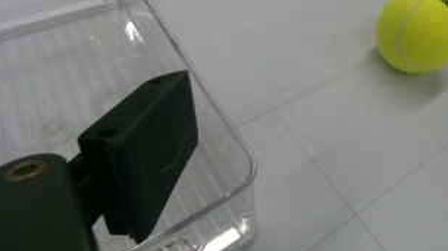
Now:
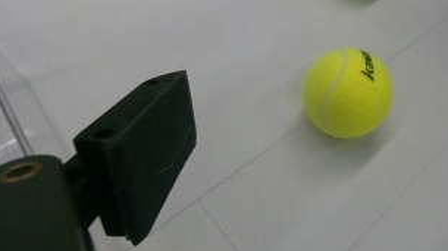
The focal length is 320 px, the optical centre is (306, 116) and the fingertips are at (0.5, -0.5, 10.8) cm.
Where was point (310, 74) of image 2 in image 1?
[387, 4]
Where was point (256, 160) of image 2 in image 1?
[327, 85]
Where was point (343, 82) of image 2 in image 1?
[422, 7]
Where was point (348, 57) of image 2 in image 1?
out of view
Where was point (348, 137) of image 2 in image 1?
[418, 71]
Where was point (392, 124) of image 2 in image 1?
out of view
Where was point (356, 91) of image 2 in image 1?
[434, 15]
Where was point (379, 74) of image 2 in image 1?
out of view
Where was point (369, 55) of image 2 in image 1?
out of view
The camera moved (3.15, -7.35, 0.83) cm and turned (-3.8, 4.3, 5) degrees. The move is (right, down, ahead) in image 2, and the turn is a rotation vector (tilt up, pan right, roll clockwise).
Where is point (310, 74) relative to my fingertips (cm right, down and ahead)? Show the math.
In image 1: (387, 4)
Lens distortion: small
With the camera's turn undone = (387, 4) rotated by (3.8, -4.3, -5) degrees = (353, -24)
Parallax in y = -24 - 74 = -98 px
Pixels from centre = -24 - 116 = -140 px
Depth = (focal length · move down - pixels from centre · move ahead) / parallax = (320 · (-7.35) - (-140) · 0.83) / (-98) = (-2352 - (-116.2)) / (-98) = -2235.8 / (-98) = 22.8 cm
Right of the camera = (x - centre x) · depth / focal length = (310 - 306) · 22.8 / 320 = 0.3 cm
Down from the camera = (y - centre y) · depth / focal length = (74 - 116) · 22.8 / 320 = -3.0 cm
From the fingertips = (right, down, depth) - fingertips = (0.3, -3.0, 22.8) - (0.5, -0.5, 10.8) = (-0.2, -2.5, 12.0) cm
Between the fingers? no
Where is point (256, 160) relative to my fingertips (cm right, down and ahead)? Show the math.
In image 1: (327, 85)
Lens distortion: small
With the camera's turn undone = (327, 85) rotated by (3.8, -4.3, -5) degrees = (299, 63)
Parallax in y = 63 - 160 = -97 px
Pixels from centre = 63 - 116 = -53 px
Depth = (focal length · move down - pixels from centre · move ahead) / parallax = (320 · (-7.35) - (-53) · 0.83) / (-97) = (-2352 - (-43.99)) / (-97) = -2308.01 / (-97) = 23.8 cm
Right of the camera = (x - centre x) · depth / focal length = (256 - 306) · 23.8 / 320 = -3.7 cm
Down from the camera = (y - centre y) · depth / focal length = (160 - 116) · 23.8 / 320 = 3.3 cm
From the fingertips = (right, down, depth) - fingertips = (-3.7, 3.3, 23.8) - (0.5, -0.5, 10.8) = (-4.2, 3.8, 13.0) cm
Between the fingers? no
